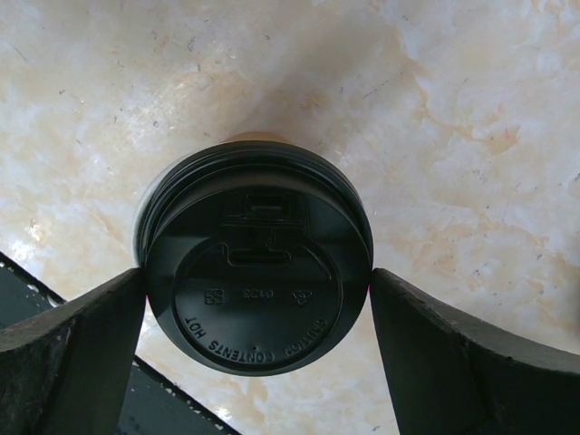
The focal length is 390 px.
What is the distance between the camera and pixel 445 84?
0.22m

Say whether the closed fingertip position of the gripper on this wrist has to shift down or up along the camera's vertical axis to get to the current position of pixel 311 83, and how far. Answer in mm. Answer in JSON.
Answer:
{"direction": "up", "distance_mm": 94}

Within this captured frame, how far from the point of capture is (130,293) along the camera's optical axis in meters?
0.12

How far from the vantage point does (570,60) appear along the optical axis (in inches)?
8.67

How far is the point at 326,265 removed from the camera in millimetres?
133

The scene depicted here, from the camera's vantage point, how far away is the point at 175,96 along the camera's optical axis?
0.693 feet

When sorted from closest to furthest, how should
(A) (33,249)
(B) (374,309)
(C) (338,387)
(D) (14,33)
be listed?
(B) (374,309) → (D) (14,33) → (A) (33,249) → (C) (338,387)

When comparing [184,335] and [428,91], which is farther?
[428,91]

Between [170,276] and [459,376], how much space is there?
3.52 inches

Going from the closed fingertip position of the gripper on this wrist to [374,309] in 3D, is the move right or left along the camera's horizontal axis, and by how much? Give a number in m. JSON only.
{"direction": "right", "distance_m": 0.043}

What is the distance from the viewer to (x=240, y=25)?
200mm

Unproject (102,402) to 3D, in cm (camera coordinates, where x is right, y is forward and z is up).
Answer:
(-5.1, 10.3, -5.1)

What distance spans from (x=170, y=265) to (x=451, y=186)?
18.3 centimetres

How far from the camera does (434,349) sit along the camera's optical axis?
0.310 feet

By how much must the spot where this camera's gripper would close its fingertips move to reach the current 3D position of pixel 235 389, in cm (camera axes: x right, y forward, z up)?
(-3.0, 14.8, -11.0)

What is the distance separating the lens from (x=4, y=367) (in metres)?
0.06

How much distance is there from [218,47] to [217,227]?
0.402ft

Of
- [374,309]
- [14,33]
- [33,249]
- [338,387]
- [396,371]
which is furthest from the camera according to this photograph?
[338,387]

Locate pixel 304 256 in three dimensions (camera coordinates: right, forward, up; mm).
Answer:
(4, 131, -13)

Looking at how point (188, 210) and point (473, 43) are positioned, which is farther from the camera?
point (473, 43)

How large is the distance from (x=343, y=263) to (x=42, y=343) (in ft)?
0.30

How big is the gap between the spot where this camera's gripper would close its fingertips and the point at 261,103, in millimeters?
108

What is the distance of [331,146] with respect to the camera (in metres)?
0.23

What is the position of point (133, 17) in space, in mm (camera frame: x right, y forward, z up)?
(-80, 195, 102)

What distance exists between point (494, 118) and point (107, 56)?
0.711 ft

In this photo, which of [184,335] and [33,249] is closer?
[184,335]
